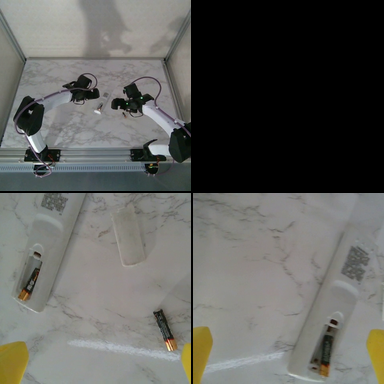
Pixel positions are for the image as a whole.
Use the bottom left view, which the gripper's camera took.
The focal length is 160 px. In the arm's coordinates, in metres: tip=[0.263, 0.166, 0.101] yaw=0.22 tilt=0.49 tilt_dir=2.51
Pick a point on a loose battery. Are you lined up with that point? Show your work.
Loose battery: pixel (165, 329)
Going straight down, the gripper lands at: (131, 316)
Gap right in the picture: about 0.037 m
Gap up in the picture: about -0.009 m
Picture right, in the arm's axes = (cos(yaw), sin(yaw)) = (cos(0.22), sin(0.22)) = (0.976, 0.218)
Picture up, in the arm's axes = (-sin(yaw), cos(yaw)) = (-0.218, 0.976)
Move = gap right * picture right + gap up * picture up = 0.037 * (0.976, 0.218) + (-0.009) * (-0.218, 0.976) = (0.038, -0.001) m
Target = tip + move = (0.263, 0.166) + (0.038, -0.001) = (0.301, 0.165) m
Distance to move = sqrt(0.038^2 + (-0.001)^2) = 0.038 m
Lined up (within 0.02 m)? 0.038 >= 0.02, so no
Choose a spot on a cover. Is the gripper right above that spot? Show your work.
Cover: pixel (128, 236)
Going straight down, the gripper lands at: (131, 316)
Gap right in the picture: about -0.001 m
Gap up in the picture: about 0.086 m
Picture right, in the arm's axes = (cos(yaw), sin(yaw)) = (cos(0.22), sin(0.22)) = (0.976, 0.218)
Picture up, in the arm's axes = (-sin(yaw), cos(yaw)) = (-0.218, 0.976)
Move = gap right * picture right + gap up * picture up = -0.001 * (0.976, 0.218) + 0.086 * (-0.218, 0.976) = (-0.020, 0.084) m
Target = tip + move = (0.263, 0.166) + (-0.020, 0.084) = (0.243, 0.250) m
Distance to move = sqrt((-0.020)^2 + 0.084^2) = 0.086 m
Lined up (within 0.02 m)? 0.086 >= 0.02, so no
